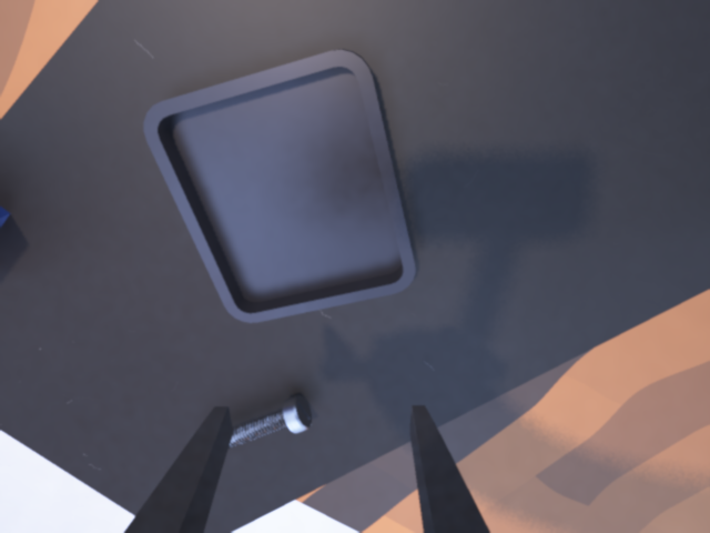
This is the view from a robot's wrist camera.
Q1. What depth would a depth sensor at the camera report for the tray seen at 287,187?
A1. It's 186 millimeters away.

Q2. Distance from camera: which is greater, the spot at pixel 514,81 or the bolt seen at 290,418?
A2. The bolt seen at 290,418 sits farther back.

Q3. Estimate the camera's range to the spot at pixel 85,102.
A3. 176 millimeters or so.

